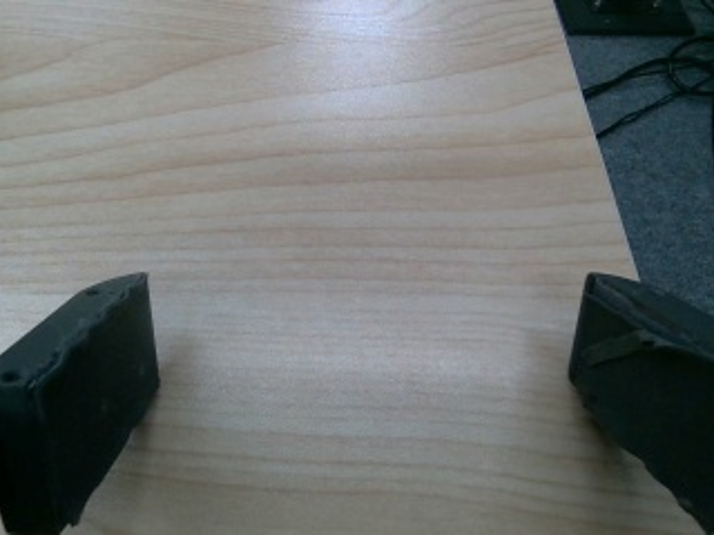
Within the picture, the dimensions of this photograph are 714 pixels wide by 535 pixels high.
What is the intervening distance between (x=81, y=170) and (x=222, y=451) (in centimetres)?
8.1

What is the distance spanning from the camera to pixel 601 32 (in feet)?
4.209

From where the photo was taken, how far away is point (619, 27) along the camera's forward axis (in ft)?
4.182

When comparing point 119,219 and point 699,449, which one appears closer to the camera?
point 699,449

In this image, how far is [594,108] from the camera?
117.7 cm

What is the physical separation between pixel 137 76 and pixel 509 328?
0.123 metres

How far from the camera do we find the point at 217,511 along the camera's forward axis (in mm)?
87

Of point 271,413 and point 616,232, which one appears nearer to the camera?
point 271,413

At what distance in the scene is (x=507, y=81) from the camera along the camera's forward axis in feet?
0.473

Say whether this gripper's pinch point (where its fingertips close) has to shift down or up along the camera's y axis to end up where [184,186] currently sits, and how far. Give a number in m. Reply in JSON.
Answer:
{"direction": "up", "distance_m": 0.027}

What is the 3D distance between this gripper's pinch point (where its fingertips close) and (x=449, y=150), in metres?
0.048

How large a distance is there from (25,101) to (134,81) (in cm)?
3.1

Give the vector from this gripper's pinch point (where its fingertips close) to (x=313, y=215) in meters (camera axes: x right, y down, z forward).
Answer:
(-0.012, -0.019, 0.006)

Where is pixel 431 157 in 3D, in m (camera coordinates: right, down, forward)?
(0.019, -0.029, 0.129)

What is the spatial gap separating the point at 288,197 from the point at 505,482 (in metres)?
0.078

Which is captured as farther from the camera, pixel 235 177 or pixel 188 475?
pixel 235 177

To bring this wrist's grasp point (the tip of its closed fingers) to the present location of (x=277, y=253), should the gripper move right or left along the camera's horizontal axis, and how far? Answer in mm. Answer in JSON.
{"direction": "left", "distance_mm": 19}

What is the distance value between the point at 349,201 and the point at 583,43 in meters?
1.411

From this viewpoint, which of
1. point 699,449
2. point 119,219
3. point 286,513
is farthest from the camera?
point 119,219

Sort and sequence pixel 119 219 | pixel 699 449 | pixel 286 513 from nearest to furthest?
pixel 699 449 < pixel 286 513 < pixel 119 219

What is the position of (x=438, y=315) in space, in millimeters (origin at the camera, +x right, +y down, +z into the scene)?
(18, 11, 108)

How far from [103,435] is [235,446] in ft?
0.098

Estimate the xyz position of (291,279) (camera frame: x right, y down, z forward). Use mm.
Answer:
(-15, 3, 110)

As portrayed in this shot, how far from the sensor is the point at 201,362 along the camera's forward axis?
0.327ft

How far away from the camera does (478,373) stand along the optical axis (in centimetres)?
10.3

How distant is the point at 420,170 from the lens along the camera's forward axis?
127mm

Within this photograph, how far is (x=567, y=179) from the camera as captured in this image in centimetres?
12.8
